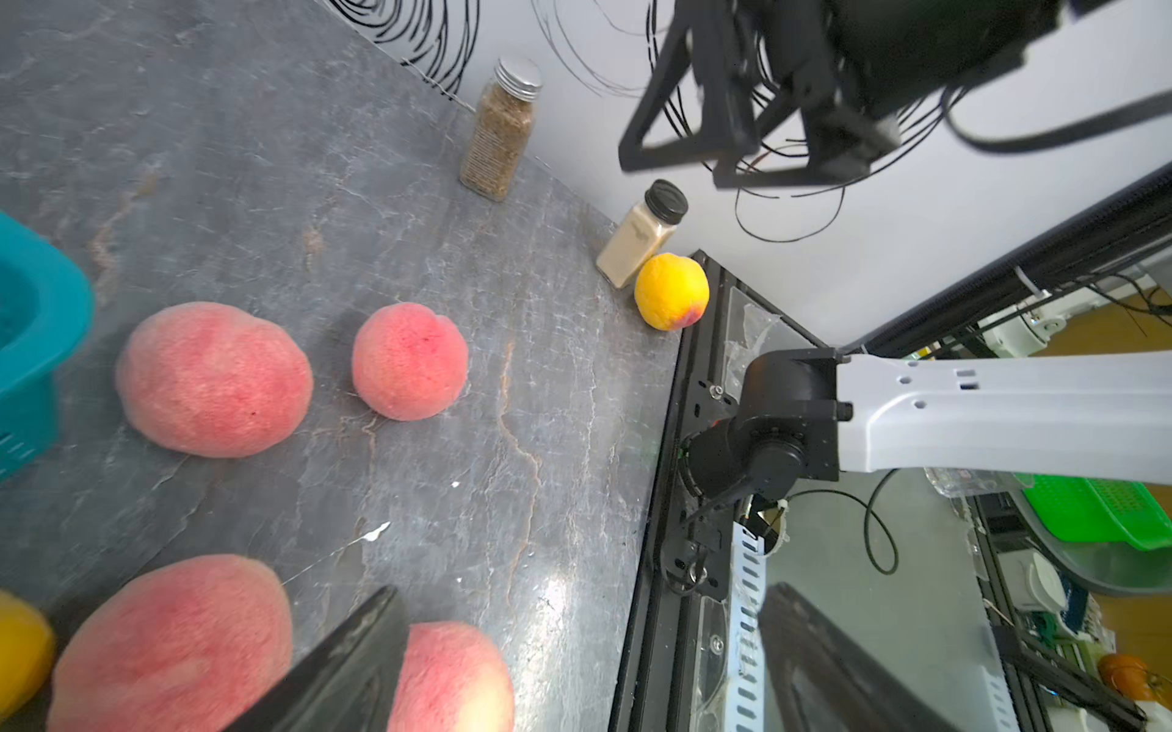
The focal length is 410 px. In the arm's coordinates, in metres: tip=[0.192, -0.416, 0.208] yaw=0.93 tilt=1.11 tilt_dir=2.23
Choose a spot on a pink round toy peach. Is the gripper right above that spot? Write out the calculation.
Pink round toy peach: at (180, 651)
Going straight down, the gripper lands at: (443, 627)
Gap right in the picture ≈ -0.097 m
Gap up in the picture ≈ -0.009 m
Picture right, in the arm's axes = (cos(yaw), sin(yaw)) = (cos(0.93), sin(0.93)) = (0.598, 0.802)
Picture up, in the arm's axes = (-sin(yaw), cos(yaw)) = (-0.802, 0.598)
Move = gap right × picture right + gap up × picture up = -0.097 × (0.598, 0.802) + (-0.009) × (-0.802, 0.598) = (-0.051, -0.083) m
Target = tip + move = (0.192, -0.416) + (-0.051, -0.083) = (0.141, -0.499) m
Length of the move = √((-0.051)² + (-0.083)²) = 0.097 m
Lined up (within 0.02 m)? 0.097 ≥ 0.02, so no
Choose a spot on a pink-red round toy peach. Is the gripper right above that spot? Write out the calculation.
Pink-red round toy peach: at (213, 379)
Going straight down, the gripper lands at: (443, 627)
Gap right in the picture ≈ -0.127 m
Gap up in the picture ≈ 0.094 m
Picture right, in the arm's axes = (cos(yaw), sin(yaw)) = (cos(0.93), sin(0.93)) = (0.598, 0.802)
Picture up, in the arm's axes = (-sin(yaw), cos(yaw)) = (-0.802, 0.598)
Move = gap right × picture right + gap up × picture up = -0.127 × (0.598, 0.802) + 0.094 × (-0.802, 0.598) = (-0.151, -0.046) m
Target = tip + move = (0.192, -0.416) + (-0.151, -0.046) = (0.041, -0.462) m
Length of the move = √((-0.151)² + (-0.046)²) = 0.158 m
Lined up (within 0.02 m)? 0.158 ≥ 0.02, so no
